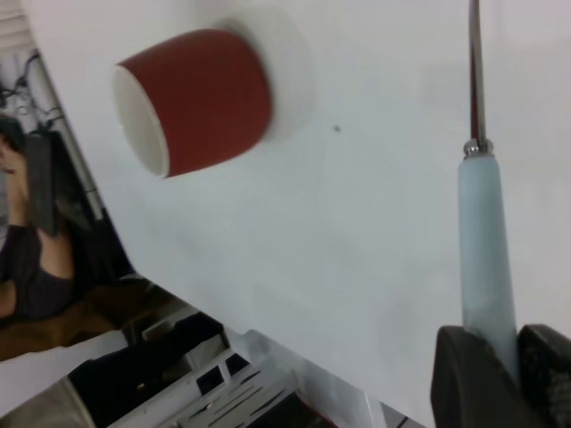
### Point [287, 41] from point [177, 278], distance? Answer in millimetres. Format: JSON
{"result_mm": 495}

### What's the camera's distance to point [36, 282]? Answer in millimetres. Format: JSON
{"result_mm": 1988}

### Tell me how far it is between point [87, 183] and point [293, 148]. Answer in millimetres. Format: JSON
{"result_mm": 1069}

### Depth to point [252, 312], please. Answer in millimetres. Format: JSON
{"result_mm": 592}

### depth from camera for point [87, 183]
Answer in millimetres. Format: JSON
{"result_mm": 1340}

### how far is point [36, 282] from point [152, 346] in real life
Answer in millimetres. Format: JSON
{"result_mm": 847}

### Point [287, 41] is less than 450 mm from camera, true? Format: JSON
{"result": true}

